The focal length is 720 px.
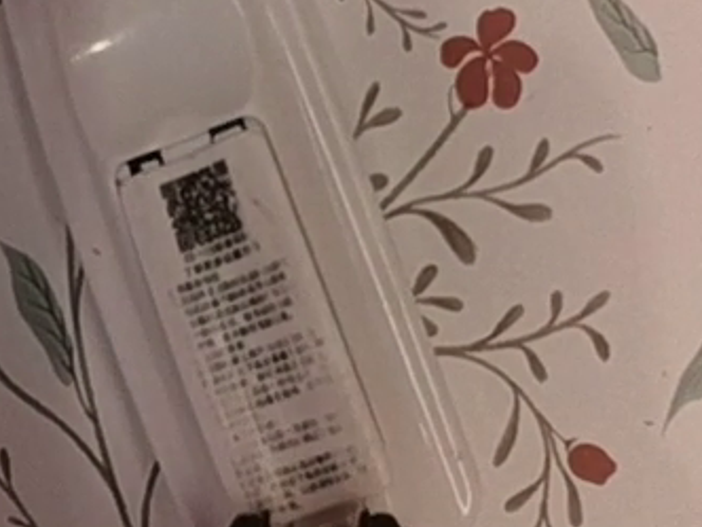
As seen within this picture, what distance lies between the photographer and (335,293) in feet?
0.349

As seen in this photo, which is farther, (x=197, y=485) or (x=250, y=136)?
(x=197, y=485)

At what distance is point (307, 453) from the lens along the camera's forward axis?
0.328 ft

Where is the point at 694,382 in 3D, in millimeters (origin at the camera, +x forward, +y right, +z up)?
(130, 67, -24)

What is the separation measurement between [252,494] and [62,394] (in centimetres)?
4.9

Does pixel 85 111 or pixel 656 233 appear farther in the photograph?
pixel 656 233

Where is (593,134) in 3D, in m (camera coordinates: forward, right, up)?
(0.127, 0.045, 0.023)

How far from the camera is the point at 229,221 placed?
10.2cm

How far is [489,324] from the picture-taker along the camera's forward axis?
0.421 ft

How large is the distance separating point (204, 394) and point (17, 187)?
58 millimetres

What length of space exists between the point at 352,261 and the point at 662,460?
7.6 cm

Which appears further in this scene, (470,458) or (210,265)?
(470,458)

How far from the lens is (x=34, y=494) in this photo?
5.06 inches

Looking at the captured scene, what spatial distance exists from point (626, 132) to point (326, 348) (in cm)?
7.0

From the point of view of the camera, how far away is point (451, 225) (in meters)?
0.127

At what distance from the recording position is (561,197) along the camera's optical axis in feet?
0.418

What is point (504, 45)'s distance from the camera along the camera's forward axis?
12.5 centimetres

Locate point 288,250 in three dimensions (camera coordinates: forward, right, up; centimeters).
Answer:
(10.2, -0.9, 0.2)

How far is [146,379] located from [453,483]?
0.191 feet

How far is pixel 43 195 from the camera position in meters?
0.125

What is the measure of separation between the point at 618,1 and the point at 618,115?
0.073 feet
